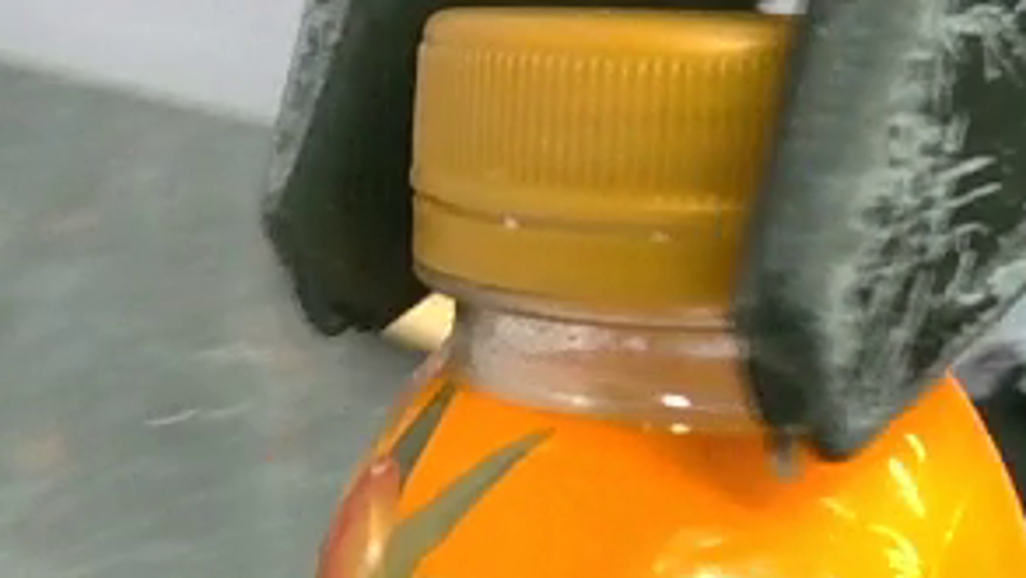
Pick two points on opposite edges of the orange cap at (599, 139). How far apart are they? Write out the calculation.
Physical size ≈ 1.9 cm
Endpoints: (594, 305), (604, 11)
Size in the image = √((604 - 594)² + (305 - 11)²) = 294 px
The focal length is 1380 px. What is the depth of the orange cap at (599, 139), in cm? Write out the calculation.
Distance from the camera = focal length · physical size / size in the image = 1380 · 1.9 / 294 = 8.9 cm
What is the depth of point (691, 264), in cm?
8.8
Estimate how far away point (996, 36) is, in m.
0.085
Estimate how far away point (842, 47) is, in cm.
7.7
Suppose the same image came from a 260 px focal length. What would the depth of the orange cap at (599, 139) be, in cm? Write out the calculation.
Distance from the camera = focal length · physical size / size in the image = 260 · 1.9 / 294 = 1.7 cm
